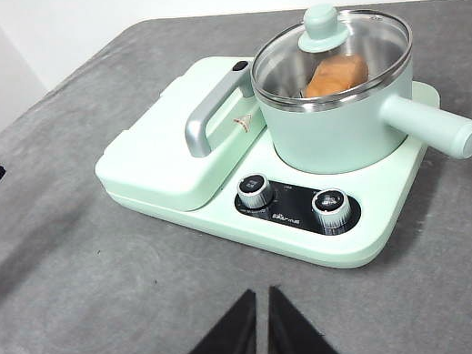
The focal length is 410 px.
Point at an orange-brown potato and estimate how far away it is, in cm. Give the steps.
Location: (338, 73)
Endpoints: (310, 81), (367, 65)
Size in pixels = √((367 − 310)² + (81 − 65)²) = 59 px
Physical size ≈ 6.0 cm
Distance = focal length × physical size ÷ size in pixels = 410 × 6.0 ÷ 59 = 41.7 cm
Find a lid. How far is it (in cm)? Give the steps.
Location: (378, 36)
Endpoints: (255, 58), (408, 58)
Size in pixels = 408 − 255 = 153 px
Physical size ≈ 15.5 cm
Distance = focal length × physical size ÷ size in pixels = 410 × 15.5 ÷ 153 = 41.5 cm
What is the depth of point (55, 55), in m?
1.405
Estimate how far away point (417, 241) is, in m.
0.399
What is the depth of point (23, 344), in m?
0.457
